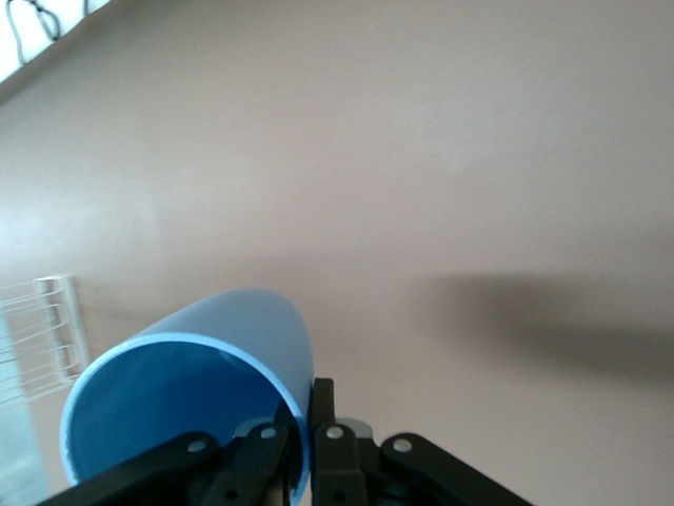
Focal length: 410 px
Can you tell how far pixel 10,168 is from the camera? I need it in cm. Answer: 85.0
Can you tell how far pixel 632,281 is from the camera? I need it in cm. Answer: 28.4
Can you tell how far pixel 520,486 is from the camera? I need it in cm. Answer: 36.0
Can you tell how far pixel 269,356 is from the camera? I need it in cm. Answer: 13.3
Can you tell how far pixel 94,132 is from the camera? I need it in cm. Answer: 63.4
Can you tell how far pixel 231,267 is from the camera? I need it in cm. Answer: 51.4
